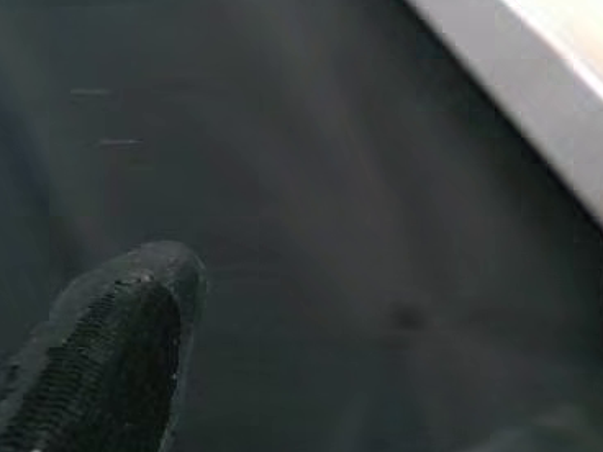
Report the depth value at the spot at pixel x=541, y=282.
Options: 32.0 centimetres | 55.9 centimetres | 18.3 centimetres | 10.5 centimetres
18.3 centimetres
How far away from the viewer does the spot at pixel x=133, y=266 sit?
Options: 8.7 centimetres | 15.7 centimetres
8.7 centimetres
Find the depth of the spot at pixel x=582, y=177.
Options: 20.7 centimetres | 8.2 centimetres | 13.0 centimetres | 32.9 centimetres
20.7 centimetres
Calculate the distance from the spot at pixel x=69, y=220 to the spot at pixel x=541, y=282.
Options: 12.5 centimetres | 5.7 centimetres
12.5 centimetres
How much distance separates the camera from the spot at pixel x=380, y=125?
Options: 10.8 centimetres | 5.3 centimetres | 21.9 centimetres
21.9 centimetres
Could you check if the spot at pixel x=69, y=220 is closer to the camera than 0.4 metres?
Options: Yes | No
Yes
